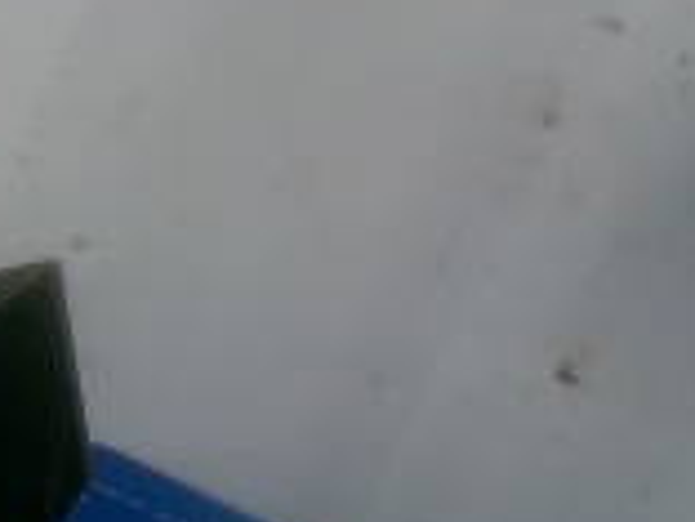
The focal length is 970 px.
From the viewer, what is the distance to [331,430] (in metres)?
0.302

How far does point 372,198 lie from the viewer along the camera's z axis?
0.290m

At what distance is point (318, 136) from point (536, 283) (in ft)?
0.257

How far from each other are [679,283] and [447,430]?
0.271ft

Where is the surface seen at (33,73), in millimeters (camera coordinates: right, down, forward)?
(-94, -57, 307)

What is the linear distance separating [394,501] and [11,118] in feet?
0.547

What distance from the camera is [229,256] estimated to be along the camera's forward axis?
0.989 ft

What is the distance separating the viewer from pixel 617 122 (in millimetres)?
273

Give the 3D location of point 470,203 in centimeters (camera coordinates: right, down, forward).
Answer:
(3.7, -1.7, 28.4)

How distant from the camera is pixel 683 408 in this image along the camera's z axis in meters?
0.279

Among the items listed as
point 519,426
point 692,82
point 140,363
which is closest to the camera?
point 692,82

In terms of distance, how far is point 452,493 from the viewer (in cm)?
29.6

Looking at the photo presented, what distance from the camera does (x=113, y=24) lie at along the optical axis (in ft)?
0.983

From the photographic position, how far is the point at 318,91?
290 millimetres

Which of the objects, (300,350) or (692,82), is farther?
(300,350)

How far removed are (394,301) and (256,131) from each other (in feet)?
0.215

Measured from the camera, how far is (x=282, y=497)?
30.8 cm

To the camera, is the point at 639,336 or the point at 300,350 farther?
the point at 300,350

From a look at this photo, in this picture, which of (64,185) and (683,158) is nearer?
(683,158)

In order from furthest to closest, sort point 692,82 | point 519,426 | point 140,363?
point 140,363 > point 519,426 > point 692,82

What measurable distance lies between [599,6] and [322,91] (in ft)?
0.275

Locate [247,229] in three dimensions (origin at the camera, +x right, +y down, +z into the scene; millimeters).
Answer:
(-29, -9, 299)

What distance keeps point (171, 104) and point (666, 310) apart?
160mm
